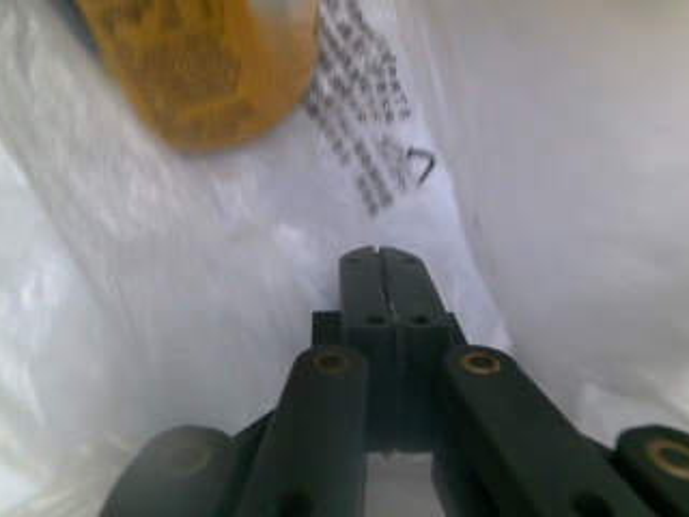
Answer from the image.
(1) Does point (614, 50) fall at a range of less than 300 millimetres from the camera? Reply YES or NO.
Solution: YES
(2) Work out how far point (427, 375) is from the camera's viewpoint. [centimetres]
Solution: 8.1 centimetres
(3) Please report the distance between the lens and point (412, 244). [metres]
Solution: 0.129 metres
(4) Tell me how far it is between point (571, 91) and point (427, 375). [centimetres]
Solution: 10.8 centimetres
